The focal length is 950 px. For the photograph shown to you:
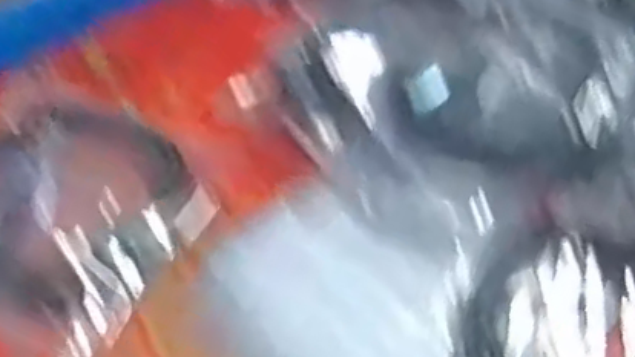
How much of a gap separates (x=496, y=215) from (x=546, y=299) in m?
0.092

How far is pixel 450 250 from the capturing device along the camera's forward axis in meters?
0.884

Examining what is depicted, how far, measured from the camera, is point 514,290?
0.866 m

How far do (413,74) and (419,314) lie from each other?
247 millimetres

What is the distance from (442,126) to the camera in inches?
36.54

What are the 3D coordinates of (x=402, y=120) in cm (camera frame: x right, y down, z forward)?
(8.5, -5.8, 93.9)

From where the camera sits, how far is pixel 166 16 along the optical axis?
1096mm

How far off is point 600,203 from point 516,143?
0.322 ft

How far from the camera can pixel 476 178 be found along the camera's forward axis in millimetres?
903

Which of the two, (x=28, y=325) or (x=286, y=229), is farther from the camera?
(x=286, y=229)

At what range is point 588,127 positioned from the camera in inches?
35.09

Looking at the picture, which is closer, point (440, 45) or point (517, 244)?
point (517, 244)

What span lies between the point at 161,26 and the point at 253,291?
1.115 ft

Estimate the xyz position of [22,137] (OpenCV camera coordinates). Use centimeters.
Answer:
(-29.2, -4.1, 95.5)

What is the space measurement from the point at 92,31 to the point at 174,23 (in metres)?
0.091

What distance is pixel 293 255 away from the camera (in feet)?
3.077

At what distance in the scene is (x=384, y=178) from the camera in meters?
0.928

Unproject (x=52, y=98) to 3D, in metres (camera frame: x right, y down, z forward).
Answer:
(-0.274, -0.082, 1.001)

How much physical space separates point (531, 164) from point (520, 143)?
0.025 meters

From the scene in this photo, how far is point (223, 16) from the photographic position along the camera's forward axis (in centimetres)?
109.0
